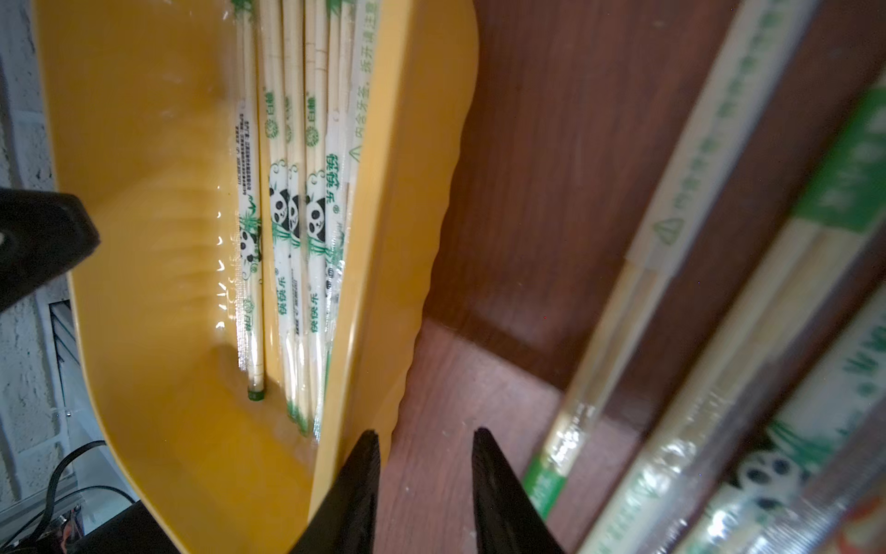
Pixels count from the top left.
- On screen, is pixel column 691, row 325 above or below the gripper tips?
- above
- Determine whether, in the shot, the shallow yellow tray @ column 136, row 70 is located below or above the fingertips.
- above
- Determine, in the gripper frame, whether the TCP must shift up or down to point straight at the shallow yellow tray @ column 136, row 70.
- up
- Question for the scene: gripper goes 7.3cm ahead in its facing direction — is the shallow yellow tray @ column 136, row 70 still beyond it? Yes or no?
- yes
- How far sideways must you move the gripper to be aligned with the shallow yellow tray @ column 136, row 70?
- 13.5cm left
